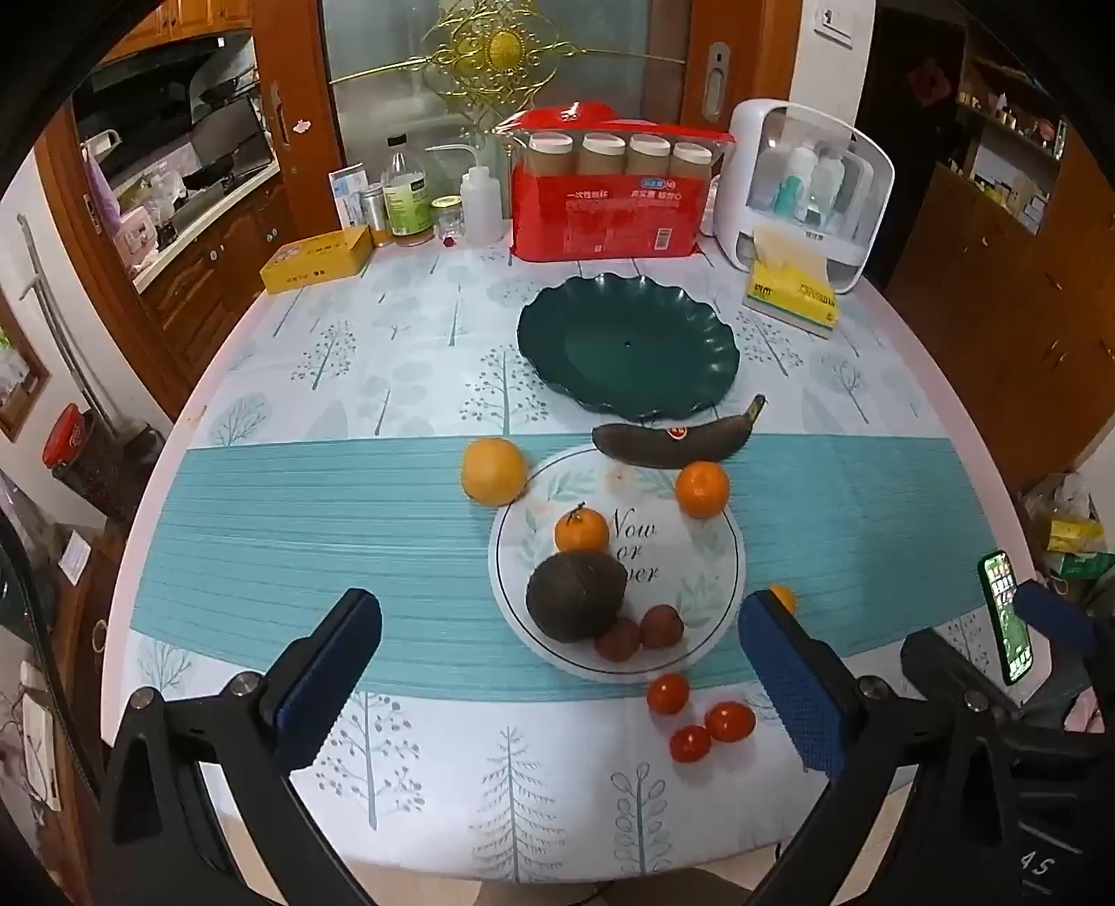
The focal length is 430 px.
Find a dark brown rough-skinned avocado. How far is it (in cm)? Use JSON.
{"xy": [575, 592], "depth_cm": 25.1}
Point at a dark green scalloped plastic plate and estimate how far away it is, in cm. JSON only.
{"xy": [628, 347], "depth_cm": 44.7}
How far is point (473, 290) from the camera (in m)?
0.523
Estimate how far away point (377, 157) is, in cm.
55.8
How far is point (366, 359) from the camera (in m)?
0.449
